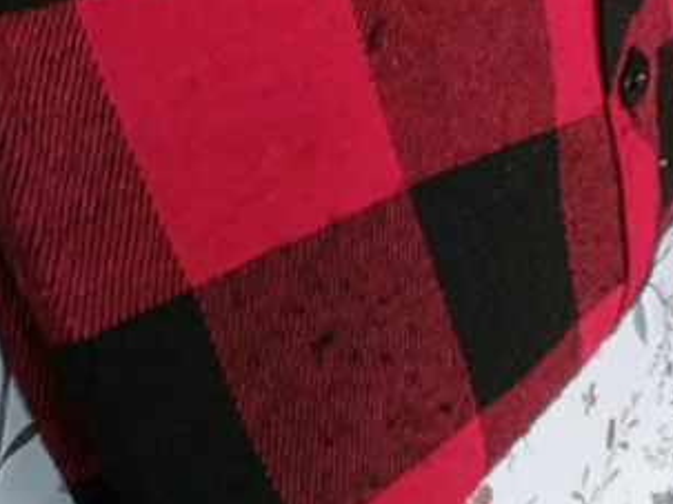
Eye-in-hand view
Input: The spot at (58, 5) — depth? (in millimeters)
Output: Around 82 mm
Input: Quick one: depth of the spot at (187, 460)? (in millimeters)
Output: Around 93 mm
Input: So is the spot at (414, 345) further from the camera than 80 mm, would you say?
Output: Yes
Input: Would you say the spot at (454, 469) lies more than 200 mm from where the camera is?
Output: No
